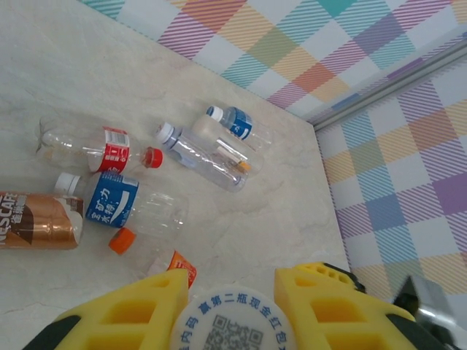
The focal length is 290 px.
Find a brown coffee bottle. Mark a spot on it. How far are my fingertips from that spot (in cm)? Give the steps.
Where the fingertips would meet: at (231, 284), depth ≈ 9.3 cm
Brown coffee bottle: at (36, 219), depth ≈ 27.4 cm
Ahead = object depth − fingertip depth = 27.4 − 9.3 = 18.1 cm
Right of the fingertips ≈ -18.6 cm
Down from the fingertips ≈ 0.7 cm
Total distance = √(ahead² + right² + down²) = √(18.1² + (-18.6)² + 0.7²) = 26.0 cm
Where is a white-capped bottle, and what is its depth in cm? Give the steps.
Pixel: (232, 335)
Edges: (178, 317), (286, 317)
Apparent span = 286 − 178 = 108 px
Real span ≈ 2.5 cm
Distance = focal length × real span / apparent span = 290 × 2.5 / 108 = 6.7 cm
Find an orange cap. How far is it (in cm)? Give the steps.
Pixel: (120, 241)
Edges: (114, 250), (131, 230)
Apparent span = √((131 − 114)² + (250 − 230)²) = 26 px
Real span ≈ 3.0 cm
Distance = focal length × real span / apparent span = 290 × 3.0 / 26 = 33.5 cm
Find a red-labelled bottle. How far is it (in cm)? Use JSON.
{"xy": [95, 149], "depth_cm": 34.6}
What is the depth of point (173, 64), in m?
0.58
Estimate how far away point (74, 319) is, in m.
0.06
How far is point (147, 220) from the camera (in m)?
0.36
